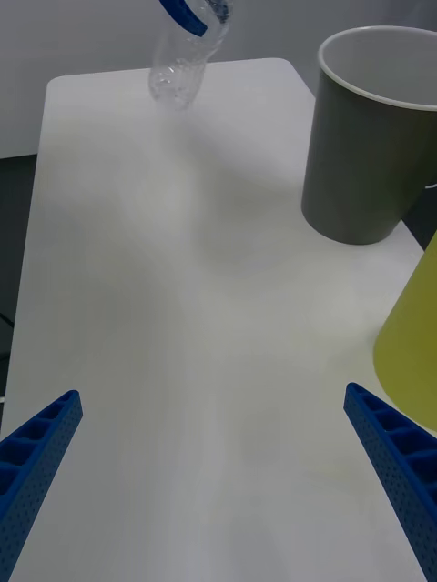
The plastic bottle near [182, 64] is less than 600 mm from camera, true?
Yes
Say which is more distant from the camera: pixel [364, 203] or pixel [223, 173].
pixel [223, 173]
i need the depth for pixel [422, 295]
(in millimeters)
332
